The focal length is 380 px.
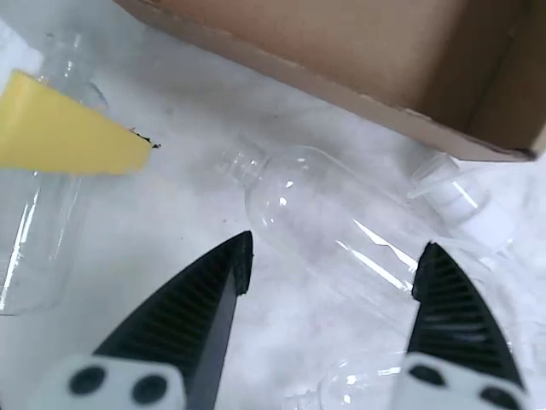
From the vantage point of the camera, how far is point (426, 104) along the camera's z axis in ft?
0.597

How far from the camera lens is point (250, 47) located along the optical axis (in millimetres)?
133

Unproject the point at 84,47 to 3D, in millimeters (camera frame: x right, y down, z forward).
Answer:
(-94, -76, 185)

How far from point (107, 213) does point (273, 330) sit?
0.102m

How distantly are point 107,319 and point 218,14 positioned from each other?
0.527 feet

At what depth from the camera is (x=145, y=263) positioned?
19.2 cm

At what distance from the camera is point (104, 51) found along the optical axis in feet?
0.617

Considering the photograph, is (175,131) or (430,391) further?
(175,131)

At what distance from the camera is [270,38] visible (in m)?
0.184

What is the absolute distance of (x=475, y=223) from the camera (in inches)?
7.42

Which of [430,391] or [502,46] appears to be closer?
[430,391]

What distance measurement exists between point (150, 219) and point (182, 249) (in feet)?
0.071

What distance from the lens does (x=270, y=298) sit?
19.4cm

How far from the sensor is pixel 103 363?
7.5cm

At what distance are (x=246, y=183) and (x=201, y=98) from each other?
0.047m

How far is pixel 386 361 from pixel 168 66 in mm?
183

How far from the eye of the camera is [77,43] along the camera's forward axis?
0.185 metres

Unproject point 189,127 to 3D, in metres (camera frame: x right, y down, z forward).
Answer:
(-0.044, -0.038, 0.189)

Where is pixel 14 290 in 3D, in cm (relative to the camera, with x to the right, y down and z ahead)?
(-13.5, 4.4, 19.6)

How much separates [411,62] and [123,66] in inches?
5.49
